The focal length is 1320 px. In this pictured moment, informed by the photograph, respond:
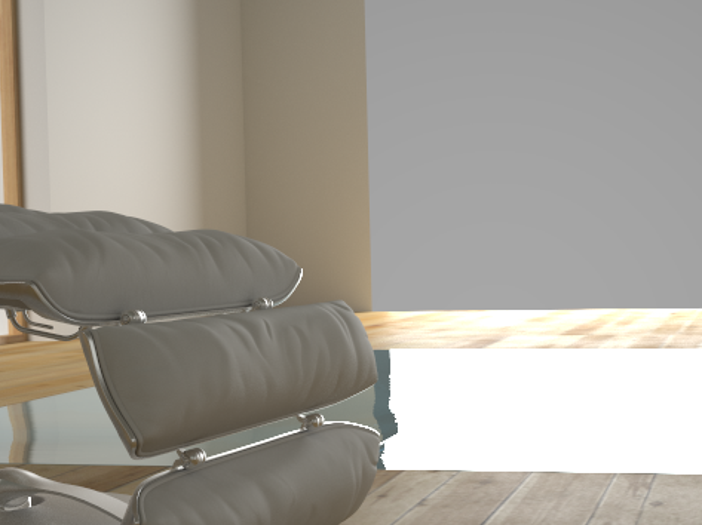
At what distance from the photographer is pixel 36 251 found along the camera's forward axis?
1326mm

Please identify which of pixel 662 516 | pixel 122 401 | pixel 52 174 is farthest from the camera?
pixel 52 174

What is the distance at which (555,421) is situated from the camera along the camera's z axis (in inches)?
106

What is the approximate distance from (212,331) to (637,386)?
6.92 ft

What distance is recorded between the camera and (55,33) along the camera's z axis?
18.9ft

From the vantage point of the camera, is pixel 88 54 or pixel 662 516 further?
pixel 88 54

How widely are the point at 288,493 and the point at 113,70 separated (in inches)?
196

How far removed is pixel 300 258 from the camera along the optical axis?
24.9 feet

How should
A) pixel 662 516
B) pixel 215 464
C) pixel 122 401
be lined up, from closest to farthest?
pixel 122 401 < pixel 215 464 < pixel 662 516

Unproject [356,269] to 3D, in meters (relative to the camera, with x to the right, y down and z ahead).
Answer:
(0.04, 0.04, 7.48)

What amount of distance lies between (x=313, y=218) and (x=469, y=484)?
220 inches

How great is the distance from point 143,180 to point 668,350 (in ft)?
10.0

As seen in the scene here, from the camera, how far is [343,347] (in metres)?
1.61

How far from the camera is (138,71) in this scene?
21.2 ft

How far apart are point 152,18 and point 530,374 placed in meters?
3.62

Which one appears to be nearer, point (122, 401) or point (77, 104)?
point (122, 401)

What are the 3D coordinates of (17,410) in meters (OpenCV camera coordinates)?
(-0.78, 0.35, 3.22)

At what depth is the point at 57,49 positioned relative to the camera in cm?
576

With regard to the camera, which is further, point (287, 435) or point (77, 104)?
point (77, 104)

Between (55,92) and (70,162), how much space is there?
31cm

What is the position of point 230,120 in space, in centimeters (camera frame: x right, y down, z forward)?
(-66, -79, 750)

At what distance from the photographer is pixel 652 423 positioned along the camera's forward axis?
2607 millimetres

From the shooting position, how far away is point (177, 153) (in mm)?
6840
